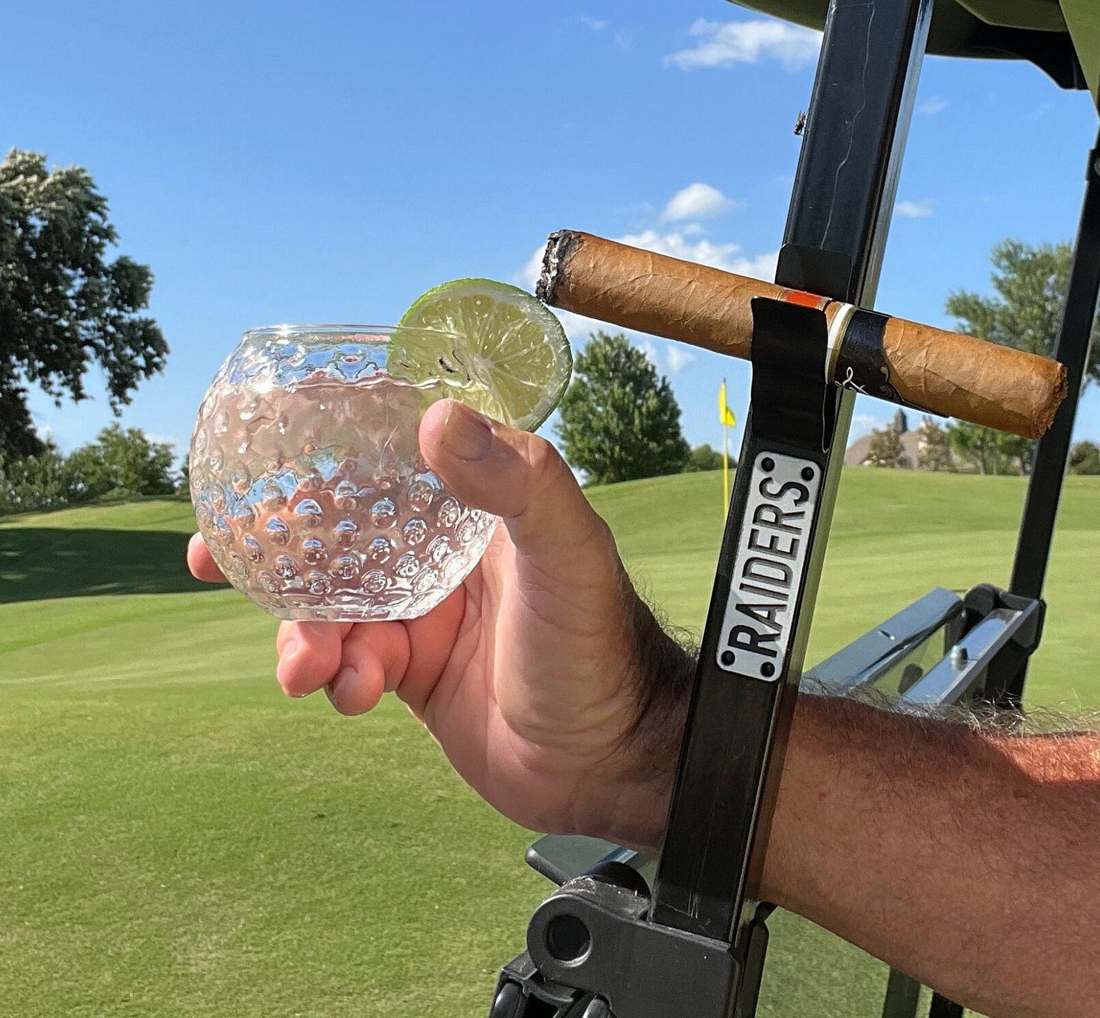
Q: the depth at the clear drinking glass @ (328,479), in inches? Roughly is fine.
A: About 21 inches from the camera.
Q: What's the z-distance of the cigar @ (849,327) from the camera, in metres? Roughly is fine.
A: I'd say 0.47 metres.
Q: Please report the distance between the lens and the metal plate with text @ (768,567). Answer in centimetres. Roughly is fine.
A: It's about 49 centimetres away.
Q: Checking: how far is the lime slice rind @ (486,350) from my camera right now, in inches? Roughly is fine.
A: I'd estimate 22 inches.
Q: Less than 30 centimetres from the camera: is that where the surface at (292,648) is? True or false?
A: false
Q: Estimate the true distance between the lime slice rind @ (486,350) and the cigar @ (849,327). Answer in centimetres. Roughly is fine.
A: Roughly 13 centimetres.
